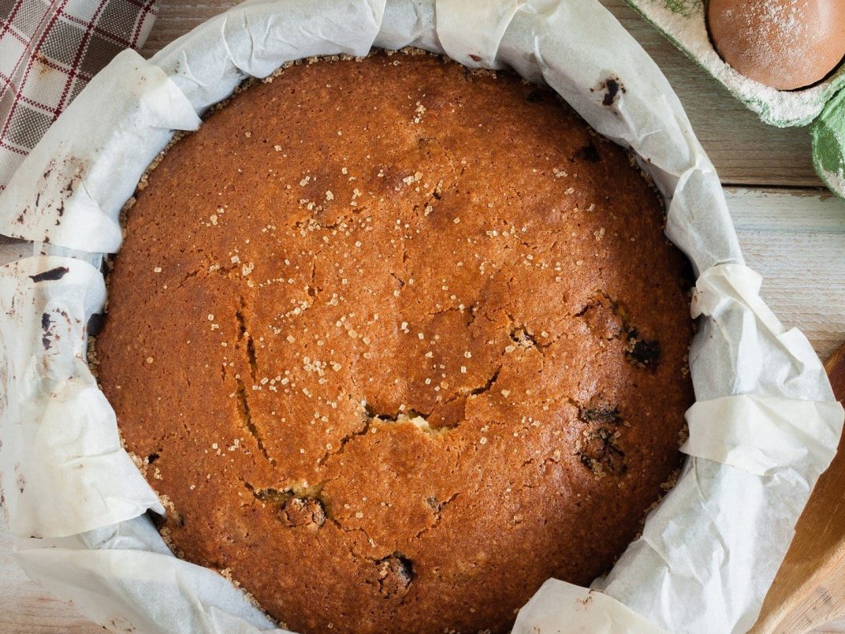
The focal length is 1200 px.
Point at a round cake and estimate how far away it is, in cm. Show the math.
Location: (399, 345)
Edge pixels: (205, 123), (593, 577)
Span in pixels = sqrt((593 - 205)**2 + (577 - 123)**2) = 597 px
Actual span ~ 19.0 cm
Distance = focal length * actual span / span in pixels = 1200 * 19.0 / 597 = 38.2 cm
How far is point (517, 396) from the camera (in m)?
0.374
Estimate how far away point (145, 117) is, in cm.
39.4
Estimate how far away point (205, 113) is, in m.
0.409
